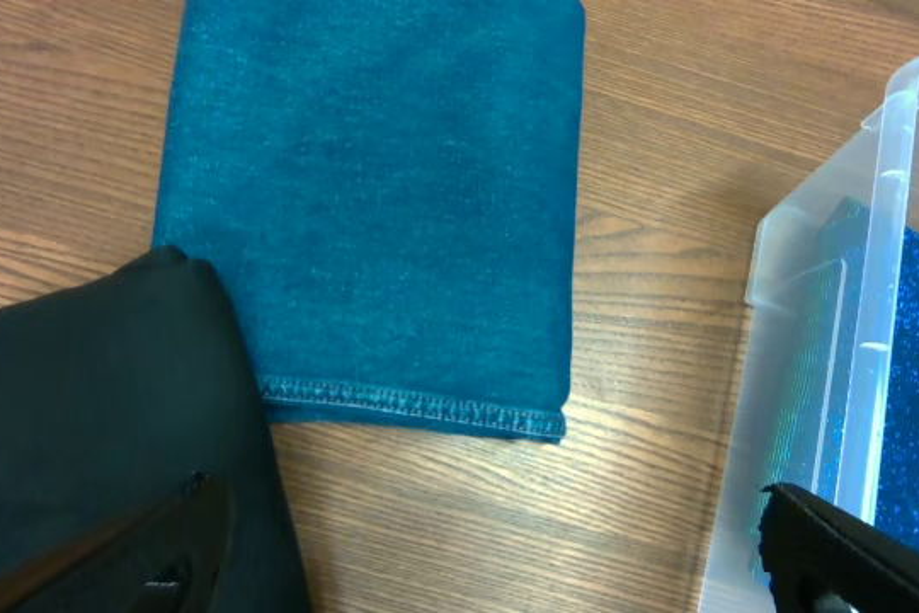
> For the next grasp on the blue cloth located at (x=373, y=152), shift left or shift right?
left
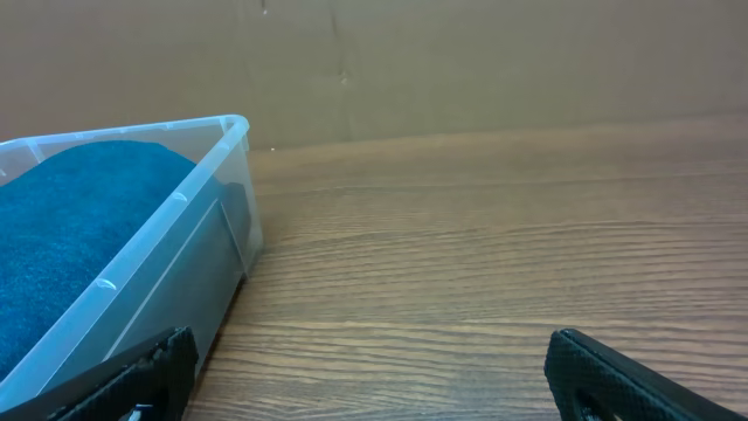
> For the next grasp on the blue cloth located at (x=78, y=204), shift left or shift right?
left
